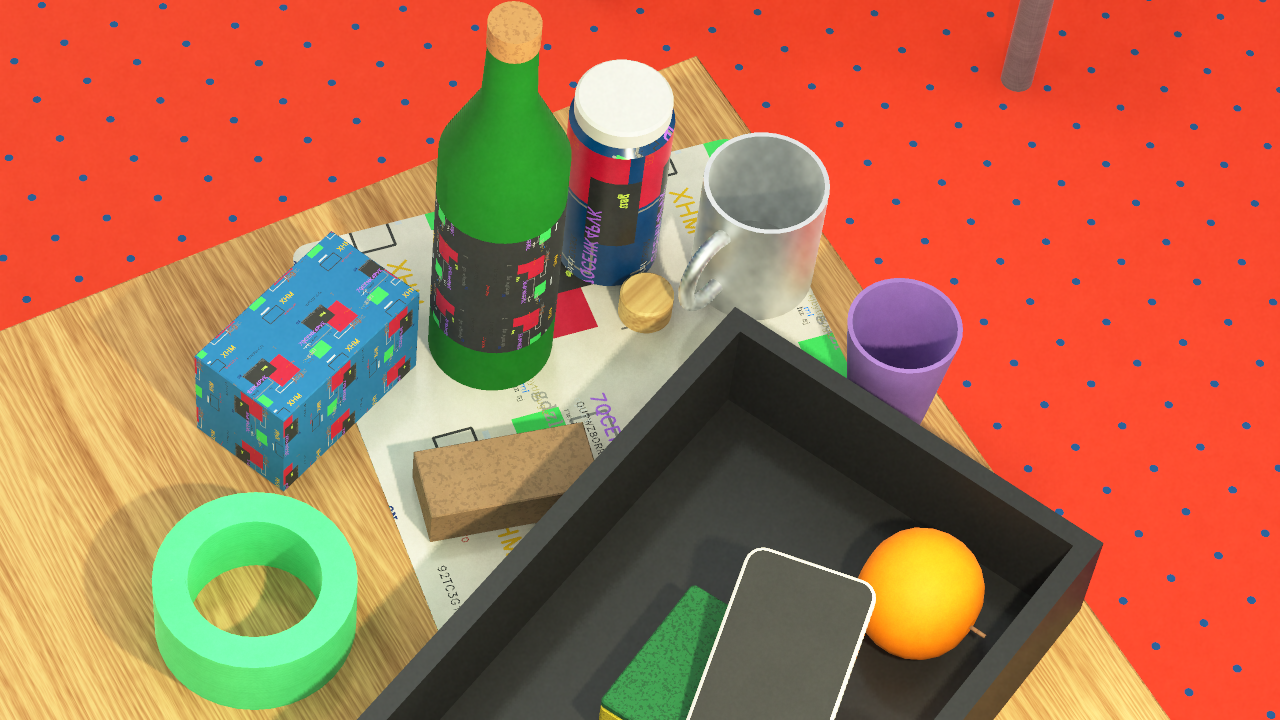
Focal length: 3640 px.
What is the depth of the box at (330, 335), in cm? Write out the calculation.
Physical size ≈ 14.4 cm
Edges: (219, 442), (394, 275)
Size in pixels = √((394 - 219)² + (442 - 275)²) = 242 px
Depth = focal length · physical size / size in pixels = 3640 · 14.4 / 242 = 216.6 cm
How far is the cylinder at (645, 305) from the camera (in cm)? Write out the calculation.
Physical size ≈ 3.7 cm
Edges: (642, 332), (649, 273)
Size in pixels = √((649 - 642)² + (332 - 273)²) = 59 px
Depth = focal length · physical size / size in pixels = 3640 · 3.7 / 59 = 228.3 cm
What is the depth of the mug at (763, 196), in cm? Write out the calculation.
Physical size ≈ 11.0 cm
Edges: (740, 309), (776, 134)
Size in pixels = √((776 - 740)² + (309 - 134)²) = 179 px
Depth = focal length · physical size / size in pixels = 3640 · 11.0 / 179 = 223.7 cm
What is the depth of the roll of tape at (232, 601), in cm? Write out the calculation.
Physical size ≈ 11.4 cm
Edges: (153, 601), (356, 601)
Size in pixels = 356 - 153 = 203 px
Depth = focal length · physical size / size in pixels = 3640 · 11.4 / 203 = 204.4 cm
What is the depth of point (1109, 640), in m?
2.132
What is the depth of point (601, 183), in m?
2.157
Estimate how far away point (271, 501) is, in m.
2.084
